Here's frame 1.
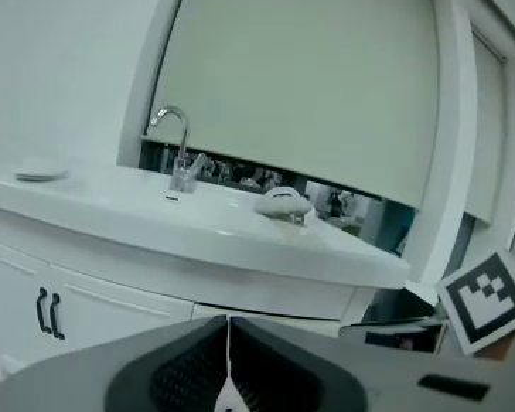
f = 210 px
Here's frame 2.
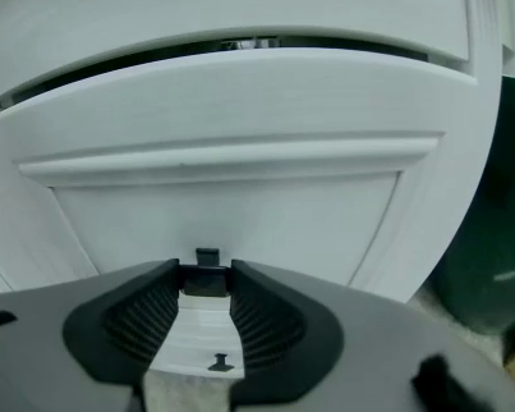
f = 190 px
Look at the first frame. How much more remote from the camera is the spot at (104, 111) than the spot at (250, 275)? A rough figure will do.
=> about 308 millimetres
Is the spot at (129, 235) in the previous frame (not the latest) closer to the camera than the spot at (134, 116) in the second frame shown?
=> no
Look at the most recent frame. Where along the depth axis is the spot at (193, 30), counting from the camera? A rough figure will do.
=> about 46 millimetres
